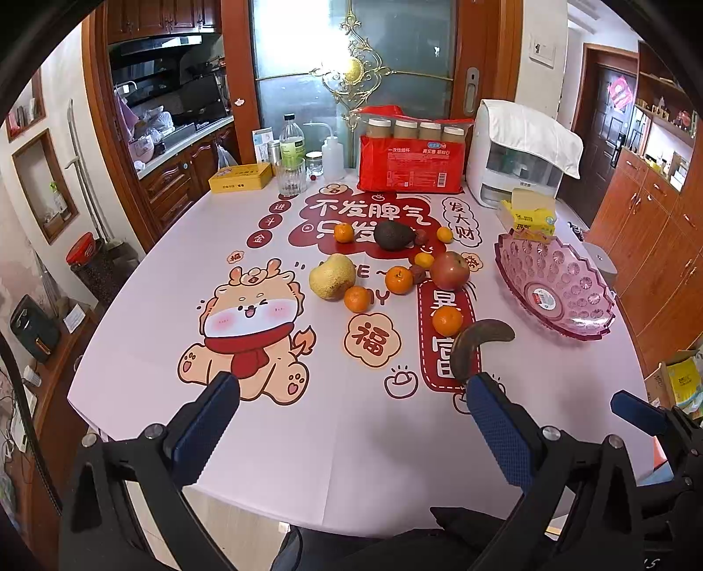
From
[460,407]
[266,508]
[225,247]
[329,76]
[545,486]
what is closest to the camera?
[545,486]

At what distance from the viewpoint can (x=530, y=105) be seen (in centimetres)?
50.8

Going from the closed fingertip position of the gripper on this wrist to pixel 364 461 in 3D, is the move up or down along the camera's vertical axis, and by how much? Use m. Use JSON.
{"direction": "down", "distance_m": 0.153}

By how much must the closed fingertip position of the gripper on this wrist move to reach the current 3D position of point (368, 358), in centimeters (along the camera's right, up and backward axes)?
(2.6, -4.8, -23.2)

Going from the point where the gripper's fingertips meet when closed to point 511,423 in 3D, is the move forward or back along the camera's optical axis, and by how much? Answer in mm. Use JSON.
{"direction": "back", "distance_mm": 60}

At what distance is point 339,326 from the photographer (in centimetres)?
39.8

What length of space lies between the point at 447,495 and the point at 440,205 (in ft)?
2.051

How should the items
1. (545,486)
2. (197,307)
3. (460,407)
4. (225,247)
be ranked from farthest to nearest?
(225,247), (197,307), (460,407), (545,486)

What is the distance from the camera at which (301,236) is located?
0.545 metres

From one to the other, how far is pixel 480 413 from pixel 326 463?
241 mm

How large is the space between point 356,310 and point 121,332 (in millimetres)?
454

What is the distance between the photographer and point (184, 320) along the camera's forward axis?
15.89 inches

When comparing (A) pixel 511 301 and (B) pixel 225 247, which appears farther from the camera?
(B) pixel 225 247

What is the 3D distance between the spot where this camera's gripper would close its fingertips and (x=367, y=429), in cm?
20.9

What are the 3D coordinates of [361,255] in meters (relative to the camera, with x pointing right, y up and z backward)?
(0.022, 0.079, -0.502)

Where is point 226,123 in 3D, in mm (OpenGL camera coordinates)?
(-979, 1386, -1655)

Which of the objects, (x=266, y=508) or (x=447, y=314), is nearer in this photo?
(x=266, y=508)

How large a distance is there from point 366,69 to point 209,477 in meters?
0.961

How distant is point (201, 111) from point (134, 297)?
1932mm

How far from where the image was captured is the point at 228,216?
61.9 centimetres

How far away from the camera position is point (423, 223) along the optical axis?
0.579 metres

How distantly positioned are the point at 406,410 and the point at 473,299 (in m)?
0.229

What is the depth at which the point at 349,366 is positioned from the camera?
0.355 metres

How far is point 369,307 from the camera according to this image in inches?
16.63

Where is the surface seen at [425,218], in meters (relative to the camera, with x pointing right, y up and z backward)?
(0.175, 0.183, -0.590)

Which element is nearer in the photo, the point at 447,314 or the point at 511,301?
the point at 447,314

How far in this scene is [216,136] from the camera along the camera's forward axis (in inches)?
62.50
